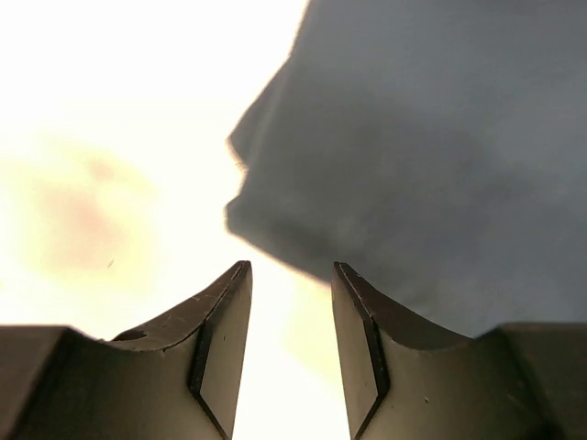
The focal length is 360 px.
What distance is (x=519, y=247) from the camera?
162mm

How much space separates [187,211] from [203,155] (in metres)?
0.033

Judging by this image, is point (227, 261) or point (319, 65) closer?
point (319, 65)

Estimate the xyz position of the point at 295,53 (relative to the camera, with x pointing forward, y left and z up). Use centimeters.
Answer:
(14.8, -0.2, 6.8)

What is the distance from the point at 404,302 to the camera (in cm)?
16.8

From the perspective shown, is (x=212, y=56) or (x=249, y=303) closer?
(x=249, y=303)

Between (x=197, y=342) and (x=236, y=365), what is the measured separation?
0.156ft

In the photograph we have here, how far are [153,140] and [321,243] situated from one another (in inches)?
4.20

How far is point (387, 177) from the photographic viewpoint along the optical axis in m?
0.156

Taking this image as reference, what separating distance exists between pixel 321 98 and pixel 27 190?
18.1 centimetres

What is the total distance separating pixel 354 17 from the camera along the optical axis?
0.465 ft

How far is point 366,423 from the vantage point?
77mm

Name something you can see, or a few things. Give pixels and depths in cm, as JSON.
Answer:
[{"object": "cloth", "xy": [440, 156], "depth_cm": 15.4}]

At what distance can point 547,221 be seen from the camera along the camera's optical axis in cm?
15.8

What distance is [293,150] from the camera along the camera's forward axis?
15.7 cm

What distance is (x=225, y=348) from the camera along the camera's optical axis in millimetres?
96

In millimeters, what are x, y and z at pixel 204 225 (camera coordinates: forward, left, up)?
(203, 48, -4)

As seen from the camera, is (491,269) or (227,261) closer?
(491,269)
